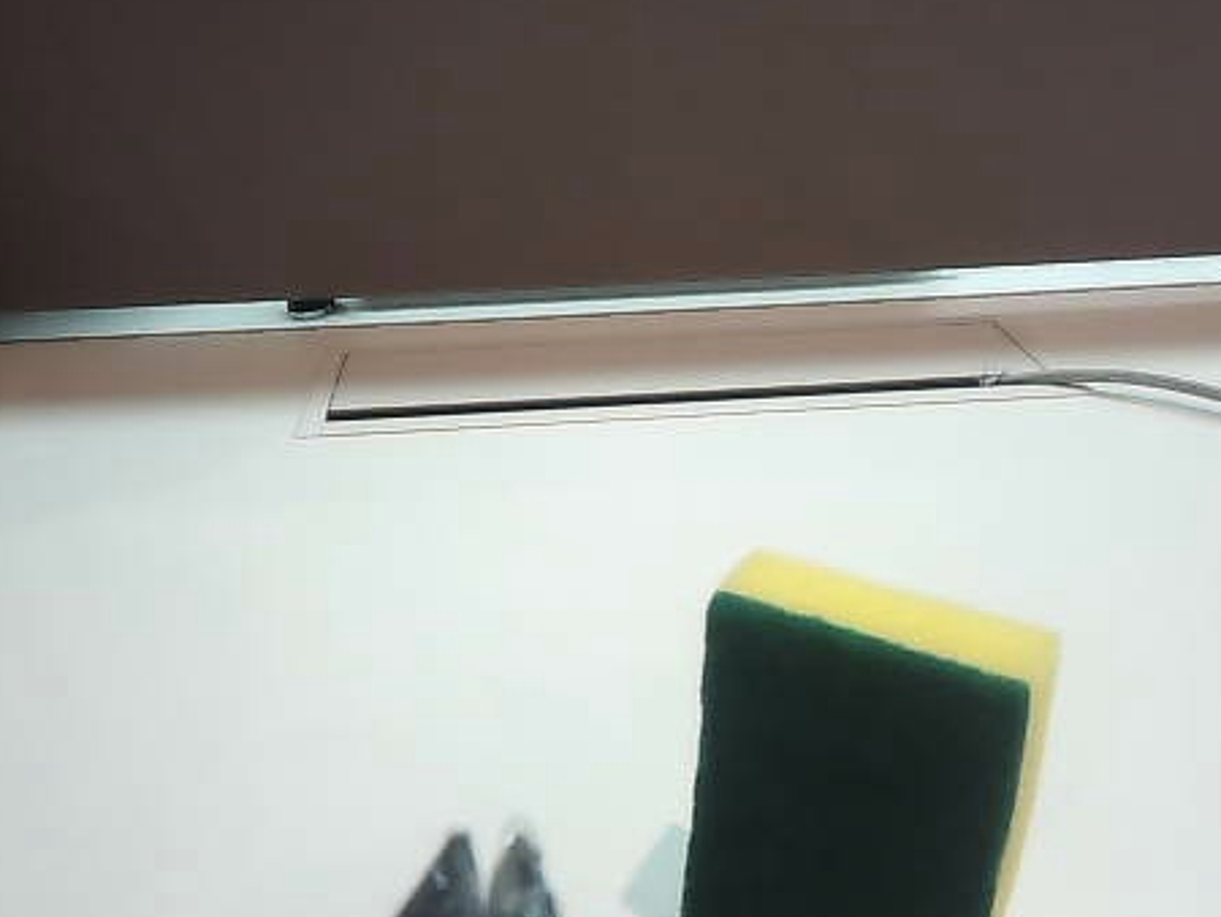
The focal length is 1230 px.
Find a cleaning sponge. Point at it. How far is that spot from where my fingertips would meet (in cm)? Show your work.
Where the fingertips would meet: at (491, 890), depth: about 9.5 cm
Cleaning sponge: at (875, 717), depth: about 26.4 cm
Ahead = object depth - fingertip depth = 26.4 - 9.5 = 16.9 cm
Right of the fingertips: about 6.5 cm
Down from the fingertips: about 3.1 cm
Straight-line distance = sqrt(ahead^2 + right^2 + down^2) = sqrt(16.9^2 + 6.5^2 + 3.1^2) = 18.4 cm
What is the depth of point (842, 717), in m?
0.267
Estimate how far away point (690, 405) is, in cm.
63.0
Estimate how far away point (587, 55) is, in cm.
68.6
